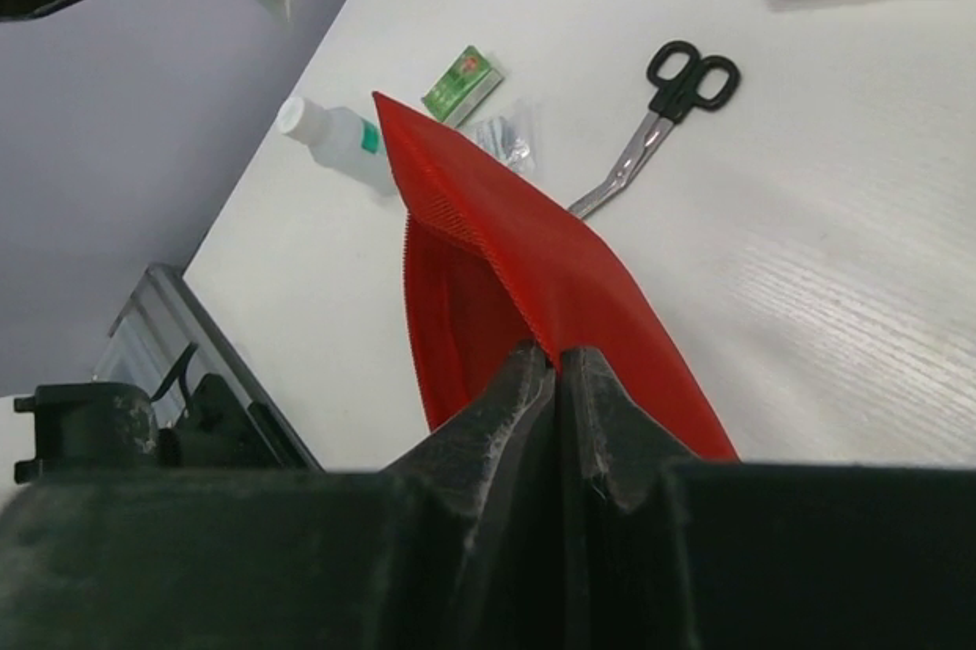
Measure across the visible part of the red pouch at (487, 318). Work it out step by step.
Actual span: about 6.7 cm
Endpoints: (415, 363), (605, 246)
Span in pixels = sqrt((605 - 415)^2 + (363 - 246)^2) = 223 px
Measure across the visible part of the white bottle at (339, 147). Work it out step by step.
Actual span: about 4.2 cm
Endpoints: (330, 167), (357, 114)
Span in pixels = sqrt((357 - 330)^2 + (167 - 114)^2) = 59 px
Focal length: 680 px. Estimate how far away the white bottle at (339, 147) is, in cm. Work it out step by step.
Depth = focal length * actual span / span in pixels = 680 * 4.2 / 59 = 48.4 cm
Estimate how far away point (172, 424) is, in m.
0.592
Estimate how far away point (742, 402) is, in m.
0.340
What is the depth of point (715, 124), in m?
0.393
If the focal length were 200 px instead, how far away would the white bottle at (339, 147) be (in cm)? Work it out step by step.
Depth = focal length * actual span / span in pixels = 200 * 4.2 / 59 = 14.2 cm
